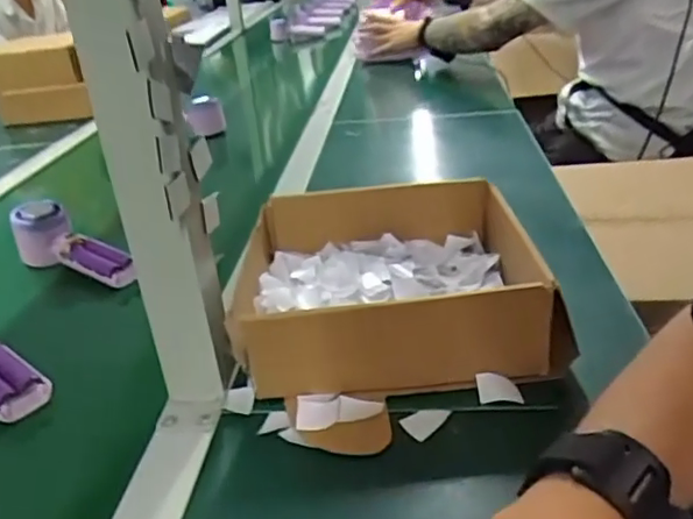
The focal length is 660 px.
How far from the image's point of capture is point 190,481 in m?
0.41

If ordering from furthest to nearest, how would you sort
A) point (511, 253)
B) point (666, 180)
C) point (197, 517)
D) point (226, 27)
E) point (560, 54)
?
1. point (226, 27)
2. point (560, 54)
3. point (666, 180)
4. point (511, 253)
5. point (197, 517)

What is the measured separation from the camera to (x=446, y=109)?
1.03 metres

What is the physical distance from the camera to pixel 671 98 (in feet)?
4.07

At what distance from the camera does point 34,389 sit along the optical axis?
47.6 cm

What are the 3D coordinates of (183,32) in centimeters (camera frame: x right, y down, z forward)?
(-52.3, -73.0, 210.5)

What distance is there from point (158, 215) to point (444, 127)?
70.5cm

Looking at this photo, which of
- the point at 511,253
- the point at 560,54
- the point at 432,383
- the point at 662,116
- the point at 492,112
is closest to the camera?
the point at 432,383

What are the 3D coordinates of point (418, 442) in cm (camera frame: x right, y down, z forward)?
(4.4, 11.2, 40.6)

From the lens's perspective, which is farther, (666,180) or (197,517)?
(666,180)

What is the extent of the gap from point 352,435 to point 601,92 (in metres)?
1.10

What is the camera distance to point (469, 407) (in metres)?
0.43

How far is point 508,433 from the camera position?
40.3cm

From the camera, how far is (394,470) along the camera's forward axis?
15.19 inches

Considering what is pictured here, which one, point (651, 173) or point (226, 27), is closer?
point (651, 173)

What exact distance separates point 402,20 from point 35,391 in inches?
47.91

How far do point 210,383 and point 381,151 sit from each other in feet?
2.05

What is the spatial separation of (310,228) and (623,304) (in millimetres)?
298

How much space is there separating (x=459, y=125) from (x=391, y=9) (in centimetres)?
58.5

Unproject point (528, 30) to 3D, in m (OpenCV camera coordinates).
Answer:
(0.328, -0.414, 1.203)

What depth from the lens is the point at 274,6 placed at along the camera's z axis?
8.118 ft

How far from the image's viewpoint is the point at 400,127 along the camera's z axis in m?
1.02

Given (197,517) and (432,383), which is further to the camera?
(432,383)
